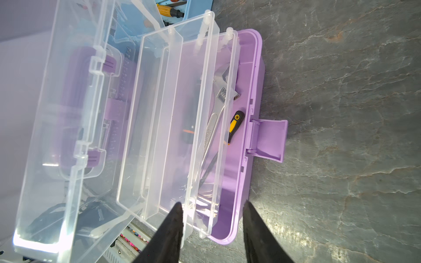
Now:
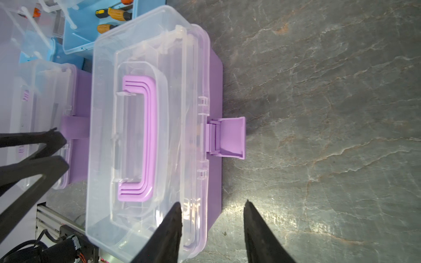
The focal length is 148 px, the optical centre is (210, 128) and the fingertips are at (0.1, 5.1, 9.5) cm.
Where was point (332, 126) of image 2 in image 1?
[382, 142]
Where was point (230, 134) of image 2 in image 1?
[270, 135]
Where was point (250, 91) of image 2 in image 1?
[292, 96]
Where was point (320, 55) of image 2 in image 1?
[376, 67]
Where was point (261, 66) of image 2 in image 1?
[307, 73]
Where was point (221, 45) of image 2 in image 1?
[265, 48]
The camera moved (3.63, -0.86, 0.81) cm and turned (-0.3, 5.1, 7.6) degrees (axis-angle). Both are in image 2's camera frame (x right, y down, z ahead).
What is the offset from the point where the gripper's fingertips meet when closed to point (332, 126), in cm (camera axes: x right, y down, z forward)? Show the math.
Match in image 1: (382, 142)
Lens distortion: small
Without the rotation = (382, 142) rotated by (0.3, -5.1, -7.6) degrees = (354, 120)
Shift in x = 354 - 332 = 22 px
Pixels from centre = 354 - 210 = 144 px
Depth = (focal length × move right - pixels from centre × move ahead) / shift = (148 × 3.63 - 144 × 0.81) / 22 = (537.24 - 116.64) / 22 = 420.6 / 22 = 19.1 cm
Right of the camera = (x - centre x) × depth / focal length = (332 - 210) × 19.1 / 148 = 15.7 cm
Down from the camera = (y - centre y) × depth / focal length = (126 - 128) × 19.1 / 148 = -0.3 cm
From the fingertips = (right, down, depth) - fingertips = (15.7, -0.3, 19.1) - (0.1, 5.1, 9.5) = (15.6, -5.4, 9.6) cm
Between the fingers? no
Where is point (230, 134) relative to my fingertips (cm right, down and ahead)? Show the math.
Match in image 1: (270, 135)
Lens distortion: small
Without the rotation = (270, 135) rotated by (0.3, -5.1, -7.6) degrees = (256, 127)
Shift in x = 256 - 230 = 26 px
Pixels from centre = 256 - 210 = 46 px
Depth = (focal length × move right - pixels from centre × move ahead) / shift = (148 × 3.63 - 46 × 0.81) / 26 = (537.24 - 37.26) / 26 = 499.98 / 26 = 19.2 cm
Right of the camera = (x - centre x) × depth / focal length = (230 - 210) × 19.2 / 148 = 2.6 cm
Down from the camera = (y - centre y) × depth / focal length = (134 - 128) × 19.2 / 148 = 0.8 cm
From the fingertips = (right, down, depth) - fingertips = (2.6, 0.8, 19.2) - (0.1, 5.1, 9.5) = (2.5, -4.3, 9.7) cm
Between the fingers? no
